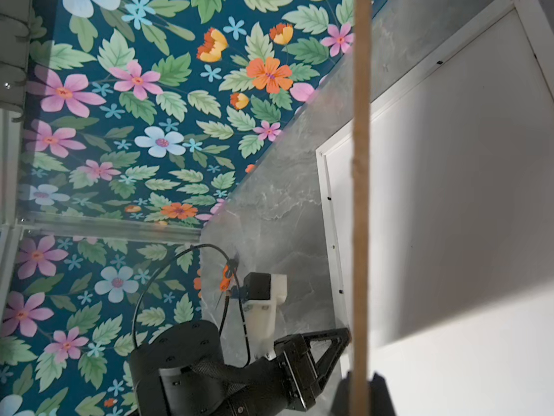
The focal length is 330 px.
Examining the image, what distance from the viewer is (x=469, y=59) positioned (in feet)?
1.096

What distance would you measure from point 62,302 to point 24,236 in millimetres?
169

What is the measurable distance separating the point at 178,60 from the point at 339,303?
444 millimetres

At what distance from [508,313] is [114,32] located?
615 mm

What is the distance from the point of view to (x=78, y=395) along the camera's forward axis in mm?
850

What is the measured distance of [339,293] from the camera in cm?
47.8

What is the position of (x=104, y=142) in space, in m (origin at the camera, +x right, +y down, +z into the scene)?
(-0.318, -0.120, 0.744)

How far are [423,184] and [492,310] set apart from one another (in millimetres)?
151

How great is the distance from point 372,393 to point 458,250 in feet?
0.924

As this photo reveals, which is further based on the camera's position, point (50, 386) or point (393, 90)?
point (50, 386)

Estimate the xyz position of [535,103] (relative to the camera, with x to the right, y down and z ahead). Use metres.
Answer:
(0.243, -0.094, 0.266)

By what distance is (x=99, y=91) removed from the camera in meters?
0.638

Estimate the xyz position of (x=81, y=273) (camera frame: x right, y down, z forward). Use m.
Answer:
(-0.456, 0.150, 0.955)

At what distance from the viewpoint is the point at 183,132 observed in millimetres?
729

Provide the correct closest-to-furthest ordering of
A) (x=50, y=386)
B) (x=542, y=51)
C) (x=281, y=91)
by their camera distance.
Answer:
(x=542, y=51) → (x=281, y=91) → (x=50, y=386)

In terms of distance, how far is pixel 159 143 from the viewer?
757mm

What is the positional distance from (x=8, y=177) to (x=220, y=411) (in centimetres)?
66.9

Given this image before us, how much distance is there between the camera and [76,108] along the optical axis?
665 millimetres

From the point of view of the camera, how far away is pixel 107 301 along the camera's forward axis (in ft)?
3.121

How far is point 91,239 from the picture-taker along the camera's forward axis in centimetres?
99.9

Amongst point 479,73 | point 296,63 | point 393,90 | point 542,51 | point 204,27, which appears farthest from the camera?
point 296,63

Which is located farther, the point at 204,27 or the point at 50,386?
the point at 50,386

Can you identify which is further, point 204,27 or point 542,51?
point 204,27
